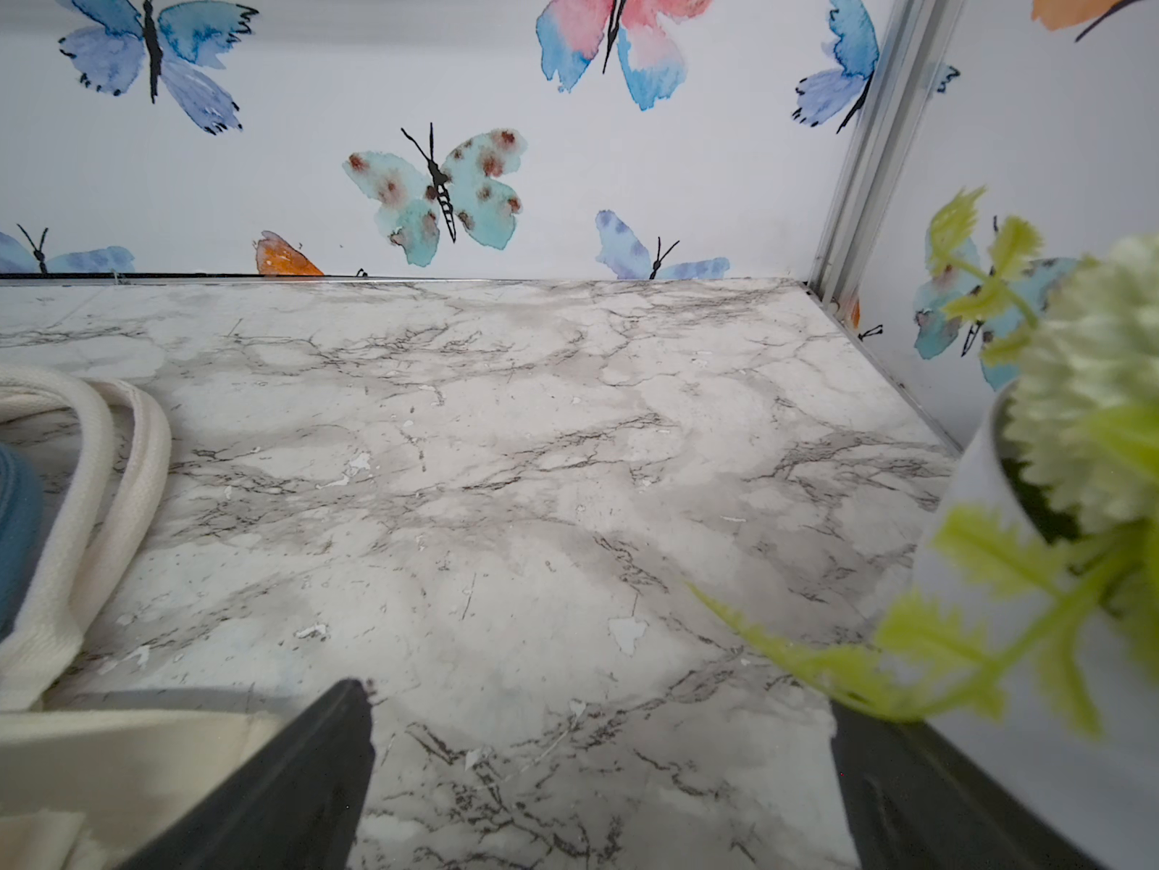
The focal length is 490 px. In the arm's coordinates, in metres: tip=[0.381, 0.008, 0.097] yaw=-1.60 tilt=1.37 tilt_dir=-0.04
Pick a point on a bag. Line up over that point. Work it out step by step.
Bag: pixel (117, 752)
Where the gripper would land: (578, 850)
Gap right in the image ≈ -0.142 m
Gap up in the image ≈ 0.016 m
Image right, in the arm's axes = (cos(yaw), sin(yaw)) = (cos(-1.60), sin(-1.60)) = (-0.029, -1.000)
Image up, in the arm's axes = (-sin(yaw), cos(yaw)) = (1.000, -0.029)
Move = gap right × image right + gap up × image up = -0.142 × (-0.029, -1.000) + 0.016 × (1.000, -0.029) = (0.020, 0.142) m
New position = tip + move = (0.381, 0.008) + (0.020, 0.142) = (0.401, 0.150) m
Distance to move = √(0.020² + 0.142²) = 0.143 m
Lined up before moving (within 0.02 m)? 0.143 ≥ 0.02, so no
